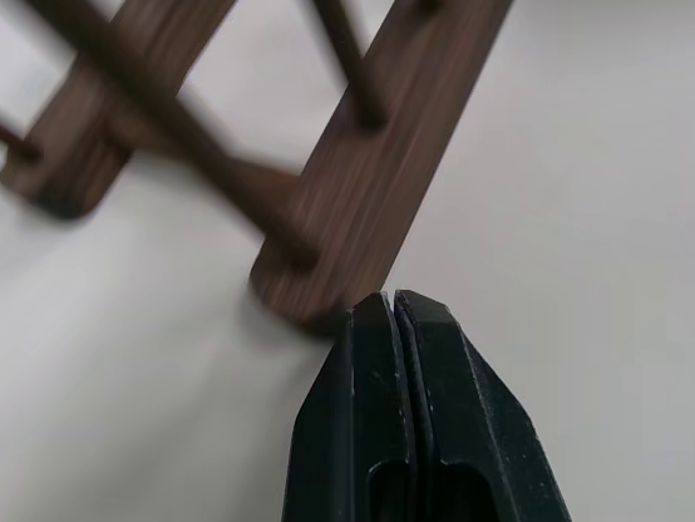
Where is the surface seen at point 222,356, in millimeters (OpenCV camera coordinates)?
(-33, 25, 129)

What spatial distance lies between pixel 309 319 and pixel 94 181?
11.6 centimetres

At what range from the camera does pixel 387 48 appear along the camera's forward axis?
129 millimetres

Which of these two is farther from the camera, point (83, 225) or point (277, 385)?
point (83, 225)

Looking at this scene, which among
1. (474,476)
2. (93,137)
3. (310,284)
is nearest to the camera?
(474,476)

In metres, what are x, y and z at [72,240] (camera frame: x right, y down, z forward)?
(-0.101, -0.008, 0.180)

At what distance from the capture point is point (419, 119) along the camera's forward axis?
0.12 metres

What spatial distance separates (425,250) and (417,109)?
0.117 feet

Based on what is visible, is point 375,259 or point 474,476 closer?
point 474,476

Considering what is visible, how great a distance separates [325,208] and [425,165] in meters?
0.03

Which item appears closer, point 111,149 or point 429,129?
point 429,129

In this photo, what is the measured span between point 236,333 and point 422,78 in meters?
0.08

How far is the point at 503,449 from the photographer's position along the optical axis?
60 millimetres

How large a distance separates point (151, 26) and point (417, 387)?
16.7cm

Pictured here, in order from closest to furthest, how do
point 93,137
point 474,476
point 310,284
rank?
point 474,476 < point 310,284 < point 93,137

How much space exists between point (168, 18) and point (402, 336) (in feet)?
0.51

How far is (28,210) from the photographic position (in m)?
0.19

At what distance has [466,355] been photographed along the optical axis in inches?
2.83

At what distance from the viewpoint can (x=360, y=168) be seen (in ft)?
0.39

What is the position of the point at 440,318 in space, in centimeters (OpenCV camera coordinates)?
(1.5, 0.9, 8.0)

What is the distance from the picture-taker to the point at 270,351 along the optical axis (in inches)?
5.00

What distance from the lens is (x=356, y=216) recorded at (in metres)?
0.11

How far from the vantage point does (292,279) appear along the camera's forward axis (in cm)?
11.2
